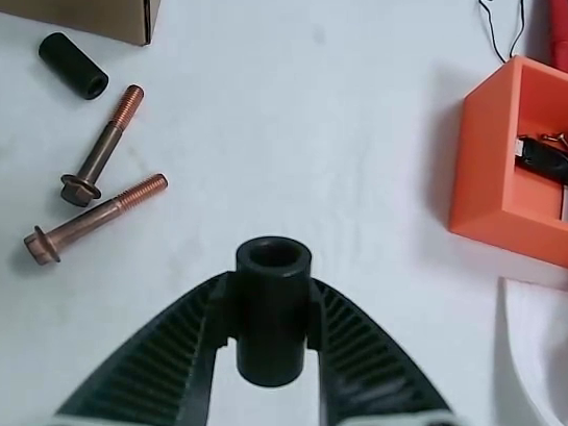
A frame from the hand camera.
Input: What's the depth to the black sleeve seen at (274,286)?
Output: 12.6 centimeters
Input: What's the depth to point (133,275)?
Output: 24.2 centimeters
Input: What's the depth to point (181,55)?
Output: 28.4 centimeters
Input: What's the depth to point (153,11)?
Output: 27.2 centimeters
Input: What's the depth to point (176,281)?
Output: 24.6 centimeters
